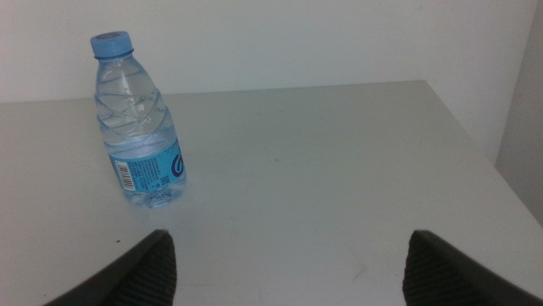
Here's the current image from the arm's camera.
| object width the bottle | 6.2 centimetres |
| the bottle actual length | 16.7 centimetres |
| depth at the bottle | 33.7 centimetres |
